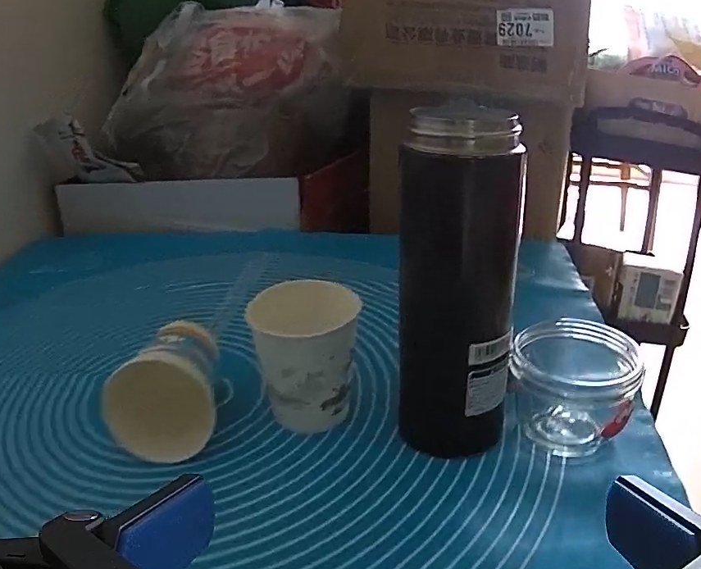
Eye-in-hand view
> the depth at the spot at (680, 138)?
approx. 685 millimetres
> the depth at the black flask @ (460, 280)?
approx. 310 millimetres
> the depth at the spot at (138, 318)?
approx. 539 millimetres
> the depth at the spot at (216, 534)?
approx. 300 millimetres
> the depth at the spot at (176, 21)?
approx. 774 millimetres
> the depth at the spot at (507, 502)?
approx. 313 millimetres
